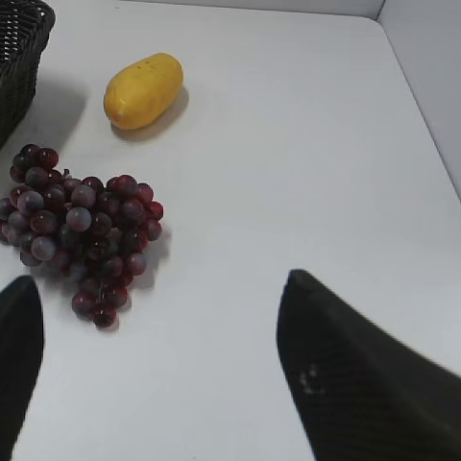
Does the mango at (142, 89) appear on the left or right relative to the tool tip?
Left, that's it.
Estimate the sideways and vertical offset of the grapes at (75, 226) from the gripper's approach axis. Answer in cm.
It's 6.0 cm left and 7.7 cm down in the gripper's frame.
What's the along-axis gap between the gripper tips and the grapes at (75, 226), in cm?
I'd say 20.9 cm.
